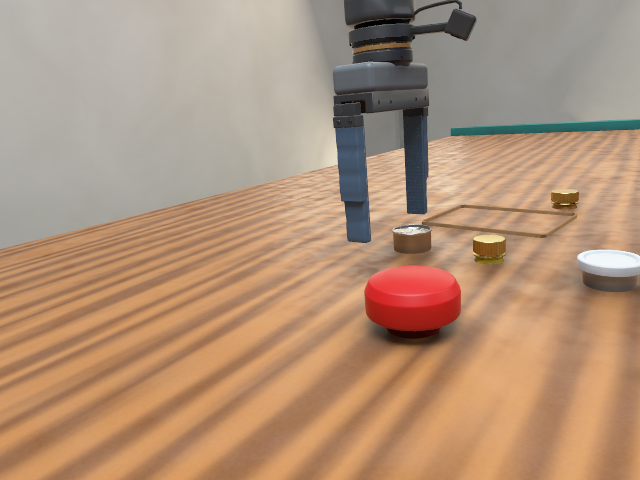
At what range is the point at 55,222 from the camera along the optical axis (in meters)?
1.402

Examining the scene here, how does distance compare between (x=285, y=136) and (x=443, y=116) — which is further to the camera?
(x=443, y=116)

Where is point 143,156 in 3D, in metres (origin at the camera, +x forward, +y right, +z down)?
(1.608, -0.567, -0.268)

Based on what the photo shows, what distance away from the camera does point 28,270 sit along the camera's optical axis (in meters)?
0.673

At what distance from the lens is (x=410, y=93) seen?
0.543m

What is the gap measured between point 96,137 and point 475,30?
1.992 meters

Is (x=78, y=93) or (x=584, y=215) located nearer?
(x=584, y=215)

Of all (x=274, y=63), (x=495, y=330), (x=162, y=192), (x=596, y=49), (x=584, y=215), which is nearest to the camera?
(x=495, y=330)

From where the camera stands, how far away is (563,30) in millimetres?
2354

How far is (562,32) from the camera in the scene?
2.358 metres

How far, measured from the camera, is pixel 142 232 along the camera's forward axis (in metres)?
0.843

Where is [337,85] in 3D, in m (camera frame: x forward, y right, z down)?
(0.500, 0.017, -0.154)

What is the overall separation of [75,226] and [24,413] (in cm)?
123.8

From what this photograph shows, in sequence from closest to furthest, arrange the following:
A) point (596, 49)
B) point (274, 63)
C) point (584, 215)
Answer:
point (584, 215) < point (274, 63) < point (596, 49)

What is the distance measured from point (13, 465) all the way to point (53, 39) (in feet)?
4.525

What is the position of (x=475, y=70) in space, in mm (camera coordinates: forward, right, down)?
(2635, 818, -892)

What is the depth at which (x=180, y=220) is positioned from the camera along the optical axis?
0.915 m

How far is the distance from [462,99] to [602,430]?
266.6cm

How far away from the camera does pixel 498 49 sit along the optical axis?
2.542 meters

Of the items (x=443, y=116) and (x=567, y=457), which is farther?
(x=443, y=116)

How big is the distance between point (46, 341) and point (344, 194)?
30.7cm

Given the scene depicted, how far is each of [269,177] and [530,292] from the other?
1716mm

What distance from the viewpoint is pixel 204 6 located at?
5.742 feet
